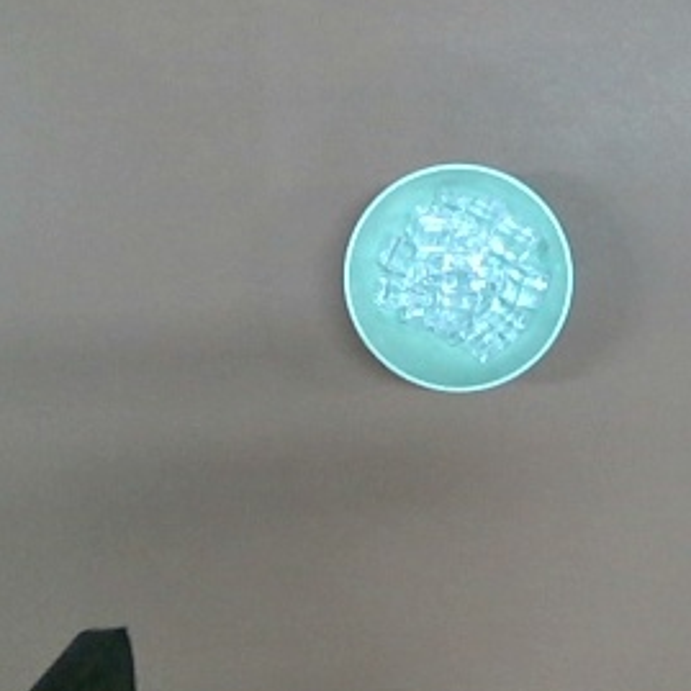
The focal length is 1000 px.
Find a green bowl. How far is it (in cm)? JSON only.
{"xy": [427, 360], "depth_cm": 61.4}
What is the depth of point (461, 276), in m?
0.615
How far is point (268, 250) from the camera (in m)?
0.637
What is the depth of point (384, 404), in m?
0.645
